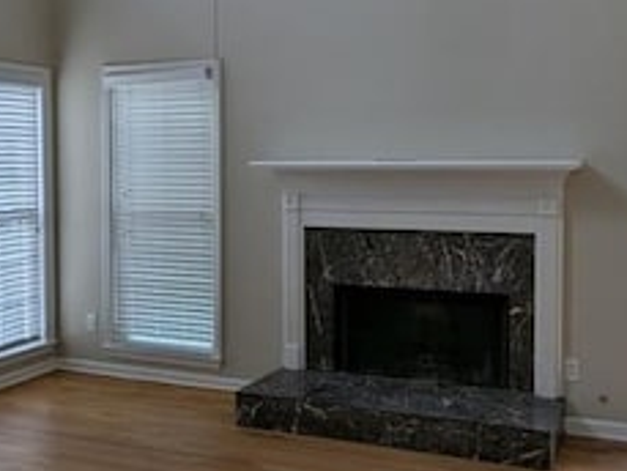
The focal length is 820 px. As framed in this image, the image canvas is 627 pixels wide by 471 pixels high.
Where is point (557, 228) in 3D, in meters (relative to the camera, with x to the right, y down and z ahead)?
(1.25, -0.04, 4.09)

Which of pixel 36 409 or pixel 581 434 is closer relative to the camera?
pixel 581 434

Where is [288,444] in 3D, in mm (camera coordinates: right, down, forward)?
(-105, 1031, 4189)

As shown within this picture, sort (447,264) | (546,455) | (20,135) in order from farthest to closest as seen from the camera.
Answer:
(20,135)
(447,264)
(546,455)

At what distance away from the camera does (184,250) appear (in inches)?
207

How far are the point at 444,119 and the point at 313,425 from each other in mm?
1755

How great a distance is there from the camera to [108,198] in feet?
17.9

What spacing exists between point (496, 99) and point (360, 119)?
31.8 inches

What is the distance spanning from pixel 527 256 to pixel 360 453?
130 centimetres

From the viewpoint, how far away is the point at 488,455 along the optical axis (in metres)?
3.85

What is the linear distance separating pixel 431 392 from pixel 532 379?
536mm

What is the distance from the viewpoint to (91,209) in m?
5.54

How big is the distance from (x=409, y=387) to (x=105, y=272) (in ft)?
7.31

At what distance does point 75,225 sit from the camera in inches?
221

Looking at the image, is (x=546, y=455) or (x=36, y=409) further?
(x=36, y=409)

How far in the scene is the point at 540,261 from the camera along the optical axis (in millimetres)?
4153

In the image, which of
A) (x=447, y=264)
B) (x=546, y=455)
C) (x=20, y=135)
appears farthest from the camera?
(x=20, y=135)

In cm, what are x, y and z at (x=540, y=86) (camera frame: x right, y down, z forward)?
(119, -78, 412)

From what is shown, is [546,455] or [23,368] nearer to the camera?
[546,455]

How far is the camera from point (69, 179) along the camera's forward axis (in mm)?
5614

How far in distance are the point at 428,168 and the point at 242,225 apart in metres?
1.32

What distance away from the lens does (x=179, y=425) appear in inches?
179

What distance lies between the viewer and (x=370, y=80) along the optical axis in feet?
15.0
